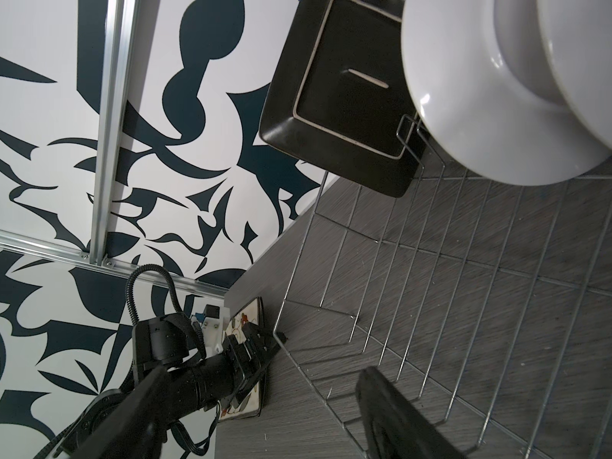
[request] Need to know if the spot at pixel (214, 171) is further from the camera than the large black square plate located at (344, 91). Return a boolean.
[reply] true
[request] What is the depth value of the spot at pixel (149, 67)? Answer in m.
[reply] ~0.365 metres
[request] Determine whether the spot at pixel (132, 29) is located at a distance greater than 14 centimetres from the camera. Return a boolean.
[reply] true
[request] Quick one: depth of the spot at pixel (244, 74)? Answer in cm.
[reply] ~40.1 centimetres
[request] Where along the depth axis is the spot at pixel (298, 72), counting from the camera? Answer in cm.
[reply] ~29.8 centimetres
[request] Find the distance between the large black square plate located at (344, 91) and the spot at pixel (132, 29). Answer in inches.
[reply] ~11.2 inches
